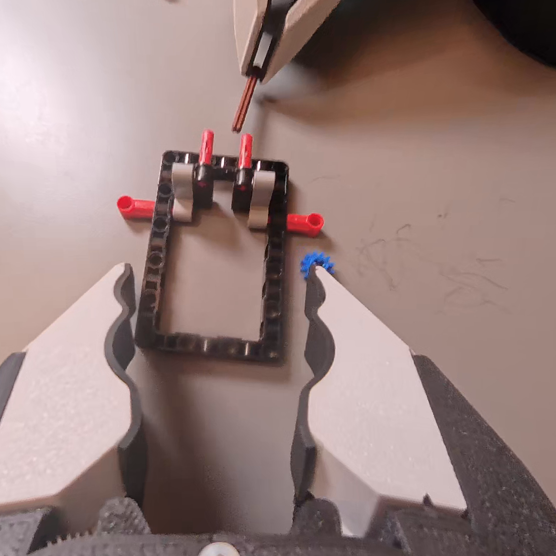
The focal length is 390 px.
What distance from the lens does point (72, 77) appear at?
18.1 cm

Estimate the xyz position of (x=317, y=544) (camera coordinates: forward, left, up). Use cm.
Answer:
(5.2, -0.5, -3.6)

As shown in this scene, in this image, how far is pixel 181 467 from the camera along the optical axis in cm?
13.3

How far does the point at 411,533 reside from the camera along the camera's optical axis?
0.193 feet

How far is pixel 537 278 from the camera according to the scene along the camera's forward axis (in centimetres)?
18.8

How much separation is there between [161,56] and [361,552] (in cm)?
21.8

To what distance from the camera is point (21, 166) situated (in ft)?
0.528

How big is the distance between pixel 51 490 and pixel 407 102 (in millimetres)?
219

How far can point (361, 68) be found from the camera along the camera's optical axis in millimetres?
213

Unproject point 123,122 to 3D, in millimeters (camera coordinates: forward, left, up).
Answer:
(178, 76, 73)

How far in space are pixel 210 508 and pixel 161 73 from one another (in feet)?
0.646

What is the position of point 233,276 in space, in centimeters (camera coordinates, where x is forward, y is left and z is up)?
(16.2, 2.1, 0.0)

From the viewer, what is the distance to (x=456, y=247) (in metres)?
0.186

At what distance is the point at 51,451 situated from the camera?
6.1 cm

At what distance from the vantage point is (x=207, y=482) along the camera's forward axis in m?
0.133
